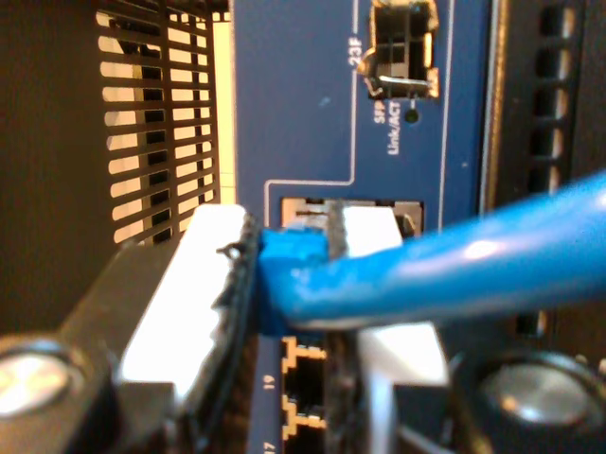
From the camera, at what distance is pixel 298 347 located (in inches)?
4.46

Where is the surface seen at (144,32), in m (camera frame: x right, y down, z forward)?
(-0.110, -0.128, 0.385)

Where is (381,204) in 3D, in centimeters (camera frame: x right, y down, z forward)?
(1.3, -0.4, 10.6)

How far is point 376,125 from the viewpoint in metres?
0.103

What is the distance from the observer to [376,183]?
105mm

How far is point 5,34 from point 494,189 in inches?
9.84

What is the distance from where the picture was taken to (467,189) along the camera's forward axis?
0.335 ft

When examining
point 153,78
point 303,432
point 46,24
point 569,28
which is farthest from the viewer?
point 153,78

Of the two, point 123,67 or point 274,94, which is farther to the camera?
point 123,67

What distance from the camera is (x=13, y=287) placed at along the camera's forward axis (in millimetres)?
281

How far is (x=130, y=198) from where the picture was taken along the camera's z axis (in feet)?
1.244

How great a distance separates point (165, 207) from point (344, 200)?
349 millimetres

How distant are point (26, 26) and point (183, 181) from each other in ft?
0.663

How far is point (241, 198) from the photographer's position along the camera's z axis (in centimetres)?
11.0

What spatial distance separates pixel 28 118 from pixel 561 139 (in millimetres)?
261

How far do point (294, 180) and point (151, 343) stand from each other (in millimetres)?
49

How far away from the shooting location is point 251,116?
10.7 centimetres

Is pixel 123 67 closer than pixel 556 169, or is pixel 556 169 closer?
pixel 556 169

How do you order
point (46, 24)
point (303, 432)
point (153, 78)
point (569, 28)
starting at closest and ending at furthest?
point (569, 28) → point (303, 432) → point (46, 24) → point (153, 78)

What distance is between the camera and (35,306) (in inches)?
11.68

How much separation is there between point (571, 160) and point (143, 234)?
0.350 m

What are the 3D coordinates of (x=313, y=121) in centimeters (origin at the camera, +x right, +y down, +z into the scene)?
(0.1, -1.9, 10.5)

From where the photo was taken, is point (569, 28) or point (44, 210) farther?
point (44, 210)
